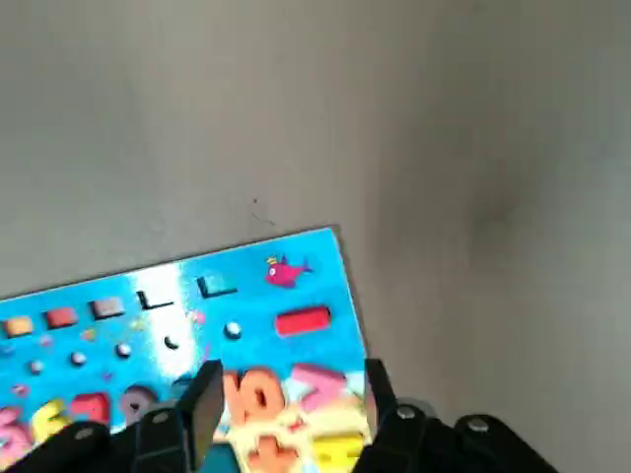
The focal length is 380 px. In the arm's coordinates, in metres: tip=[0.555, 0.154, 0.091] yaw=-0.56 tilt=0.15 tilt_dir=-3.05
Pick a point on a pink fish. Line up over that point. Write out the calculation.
Pink fish: pixel (283, 275)
Spot straight below the gripper: (320, 296)
Gap right in the picture ≈ -0.023 m
Gap up in the picture ≈ 0.013 m
Picture right, in the arm's axes = (cos(yaw), sin(yaw)) = (cos(-0.56), sin(-0.56)) = (0.847, -0.531)
Picture up, in the arm's axes = (-sin(yaw), cos(yaw)) = (0.531, 0.847)
Move = gap right * picture right + gap up * picture up = -0.023 * (0.847, -0.531) + 0.013 * (0.531, 0.847) = (-0.013, 0.023) m
Target = tip + move = (0.555, 0.154) + (-0.013, 0.023) = (0.542, 0.177) m
Distance to move = sqrt((-0.013)^2 + 0.023^2) = 0.026 m
Lined up before the move (within 0.02 m)? 0.026 >= 0.02, so no
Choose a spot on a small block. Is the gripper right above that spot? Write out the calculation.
Small block: pixel (297, 322)
Spot straight below the gripper: (320, 296)
Gap right in the picture ≈ -0.015 m
Gap up in the picture ≈ -0.016 m
Picture right, in the arm's axes = (cos(yaw), sin(yaw)) = (cos(-0.56), sin(-0.56)) = (0.847, -0.531)
Picture up, in the arm's axes = (-sin(yaw), cos(yaw)) = (0.531, 0.847)
Move = gap right * picture right + gap up * picture up = -0.015 * (0.847, -0.531) + (-0.016) * (0.531, 0.847) = (-0.021, -0.006) m
Target = tip + move = (0.555, 0.154) + (-0.021, -0.006) = (0.534, 0.148) m
Distance to move = sqrt((-0.021)^2 + (-0.006)^2) = 0.022 m
Lined up (within 0.02 m)? 0.022 >= 0.02, so no
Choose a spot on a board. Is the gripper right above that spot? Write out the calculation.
Board: pixel (104, 349)
Spot straight below the gripper: (320, 296)
Gap right in the picture ≈ -0.152 m
Gap up in the picture ≈ -0.043 m
Picture right, in the arm's axes = (cos(yaw), sin(yaw)) = (cos(-0.56), sin(-0.56)) = (0.847, -0.531)
Picture up, in the arm's axes = (-sin(yaw), cos(yaw)) = (0.531, 0.847)
Move = gap right * picture right + gap up * picture up = -0.152 * (0.847, -0.531) + (-0.043) * (0.531, 0.847) = (-0.152, 0.044) m
Target = tip + move = (0.555, 0.154) + (-0.152, 0.044) = (0.403, 0.198) m
Distance to move = sqrt((-0.152)^2 + 0.044^2) = 0.158 m
Lined up (within 0.02 m)? 0.158 >= 0.02, so no
